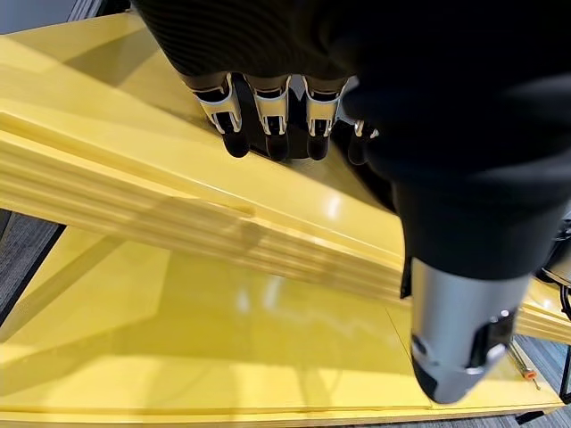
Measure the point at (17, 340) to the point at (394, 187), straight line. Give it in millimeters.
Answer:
516 mm
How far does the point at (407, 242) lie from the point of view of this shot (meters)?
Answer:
0.069 m
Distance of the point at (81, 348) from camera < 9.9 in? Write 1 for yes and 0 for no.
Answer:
0
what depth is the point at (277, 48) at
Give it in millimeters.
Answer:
71 mm
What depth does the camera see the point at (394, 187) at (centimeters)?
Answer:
6.4 cm
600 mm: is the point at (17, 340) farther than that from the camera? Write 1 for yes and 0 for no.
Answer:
0
